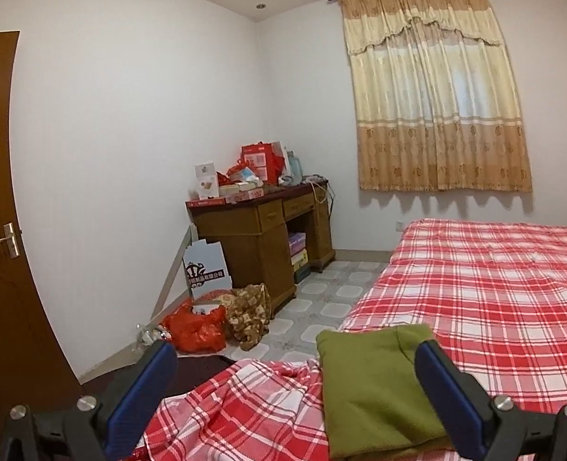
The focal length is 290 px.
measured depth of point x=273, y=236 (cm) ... 175
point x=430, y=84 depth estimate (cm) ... 178
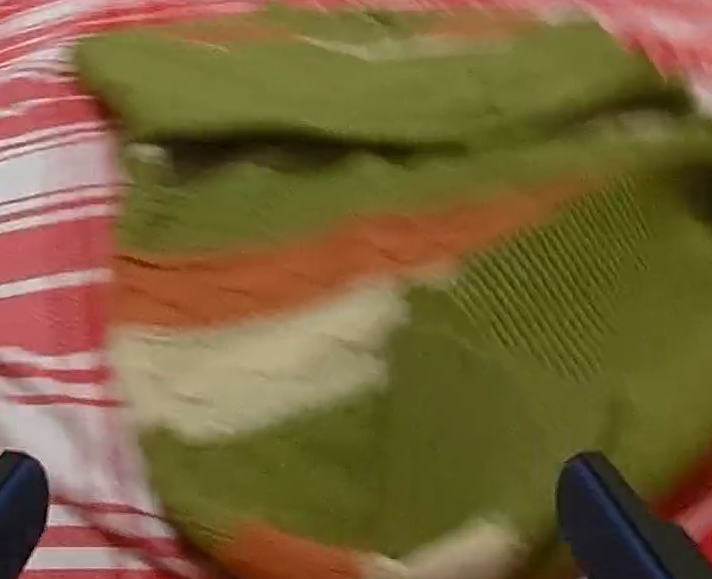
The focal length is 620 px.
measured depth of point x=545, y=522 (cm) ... 15
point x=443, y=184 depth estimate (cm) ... 29
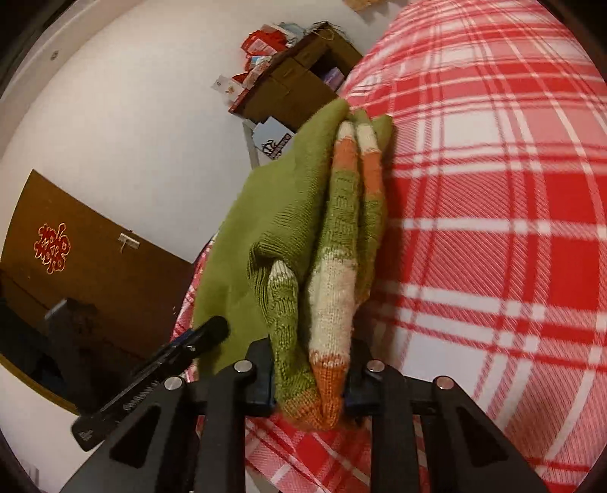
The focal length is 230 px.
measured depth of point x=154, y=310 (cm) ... 115
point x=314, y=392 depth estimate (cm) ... 8
